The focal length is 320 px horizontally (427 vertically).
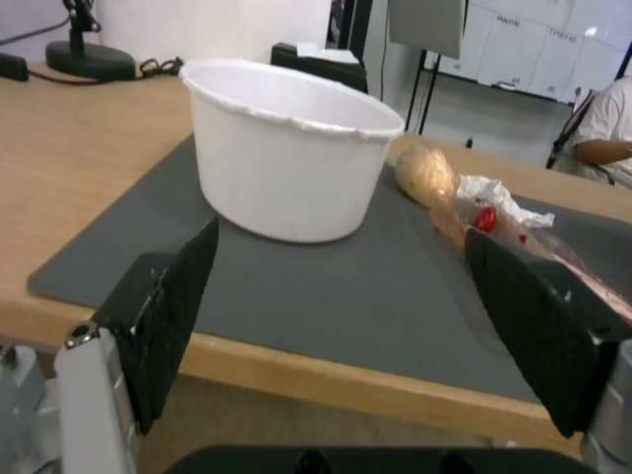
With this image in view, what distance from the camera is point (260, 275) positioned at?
26.8 centimetres

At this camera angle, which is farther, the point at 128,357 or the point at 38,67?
the point at 38,67

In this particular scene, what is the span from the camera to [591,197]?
0.677m

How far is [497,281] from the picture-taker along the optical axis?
0.330ft

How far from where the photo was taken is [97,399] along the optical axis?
0.205ft

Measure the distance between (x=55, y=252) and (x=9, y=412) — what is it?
0.227 metres

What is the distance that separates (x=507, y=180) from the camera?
0.627m

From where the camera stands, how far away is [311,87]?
1.437 feet

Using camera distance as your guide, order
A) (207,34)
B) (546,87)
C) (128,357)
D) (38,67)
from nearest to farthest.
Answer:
(128,357) → (38,67) → (207,34) → (546,87)

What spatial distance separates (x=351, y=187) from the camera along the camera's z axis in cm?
29.8

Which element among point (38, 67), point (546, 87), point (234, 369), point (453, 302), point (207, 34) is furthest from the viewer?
point (546, 87)

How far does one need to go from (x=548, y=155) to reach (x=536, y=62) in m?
0.749

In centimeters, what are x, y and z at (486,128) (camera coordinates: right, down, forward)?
(159.6, -77.7, 298.9)

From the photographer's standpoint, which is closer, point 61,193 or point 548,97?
point 61,193

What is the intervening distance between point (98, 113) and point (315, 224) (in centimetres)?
38.7

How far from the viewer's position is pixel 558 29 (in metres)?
2.585

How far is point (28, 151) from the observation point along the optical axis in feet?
1.135

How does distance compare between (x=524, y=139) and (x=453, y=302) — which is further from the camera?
(x=524, y=139)

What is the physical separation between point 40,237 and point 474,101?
326.4 cm

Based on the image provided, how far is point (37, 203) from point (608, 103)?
242.7 cm

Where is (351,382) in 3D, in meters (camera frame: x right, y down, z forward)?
(0.023, 0.073, 0.216)

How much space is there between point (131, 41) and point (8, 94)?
397 millimetres

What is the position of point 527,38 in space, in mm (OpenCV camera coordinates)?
(1733, -1232, 2607)
